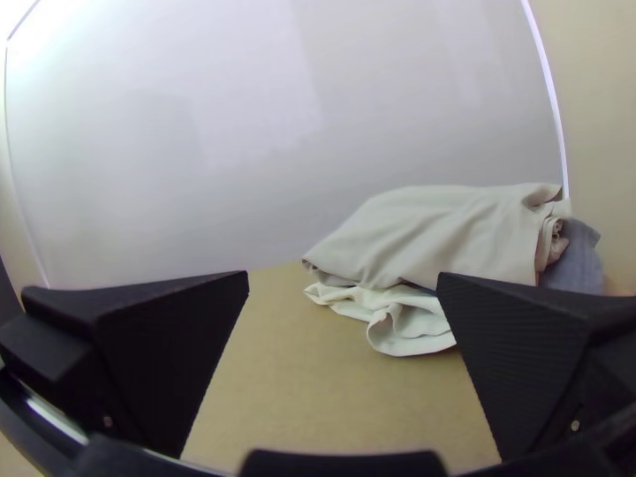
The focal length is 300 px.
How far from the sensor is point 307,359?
0.306 meters

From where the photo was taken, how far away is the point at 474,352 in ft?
0.253

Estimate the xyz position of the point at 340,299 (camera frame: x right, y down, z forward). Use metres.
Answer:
(0.027, 0.074, 0.366)

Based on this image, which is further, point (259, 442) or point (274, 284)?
point (274, 284)

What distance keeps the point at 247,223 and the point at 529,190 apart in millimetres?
595

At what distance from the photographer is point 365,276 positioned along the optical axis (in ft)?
1.074

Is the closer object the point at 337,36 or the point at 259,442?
the point at 259,442

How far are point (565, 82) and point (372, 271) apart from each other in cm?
72.2

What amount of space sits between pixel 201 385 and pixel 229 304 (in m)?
0.029

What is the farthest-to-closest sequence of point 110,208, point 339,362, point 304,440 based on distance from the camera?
point 110,208, point 339,362, point 304,440

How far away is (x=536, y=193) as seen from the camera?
0.241m

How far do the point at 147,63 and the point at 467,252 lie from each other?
0.812 metres

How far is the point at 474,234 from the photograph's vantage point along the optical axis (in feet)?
0.867

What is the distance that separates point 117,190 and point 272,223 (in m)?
0.480

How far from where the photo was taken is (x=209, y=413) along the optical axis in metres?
0.253

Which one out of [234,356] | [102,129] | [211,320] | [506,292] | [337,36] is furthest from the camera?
[102,129]

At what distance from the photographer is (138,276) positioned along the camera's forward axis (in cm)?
80.3

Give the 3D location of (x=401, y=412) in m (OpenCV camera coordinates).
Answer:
(0.061, 0.139, 0.203)

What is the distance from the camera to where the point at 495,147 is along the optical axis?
23.22 inches

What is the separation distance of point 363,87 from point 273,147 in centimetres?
23.6

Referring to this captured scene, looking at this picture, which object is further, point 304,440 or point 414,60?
point 414,60

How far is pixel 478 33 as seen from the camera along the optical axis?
19.75 inches

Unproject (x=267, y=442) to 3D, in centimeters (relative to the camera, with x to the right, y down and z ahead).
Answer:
(-4.6, 17.2, 20.9)
